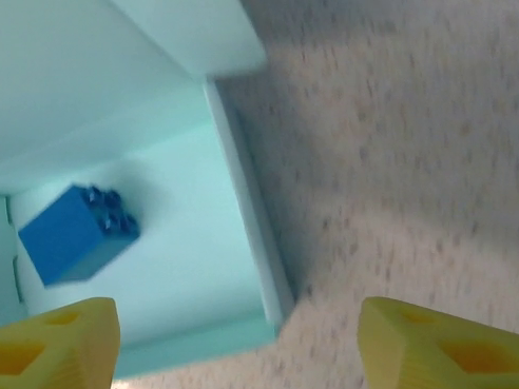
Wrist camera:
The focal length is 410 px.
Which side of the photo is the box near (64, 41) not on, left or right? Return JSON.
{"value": "right"}

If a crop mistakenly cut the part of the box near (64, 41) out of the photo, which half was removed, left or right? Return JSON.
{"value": "left"}

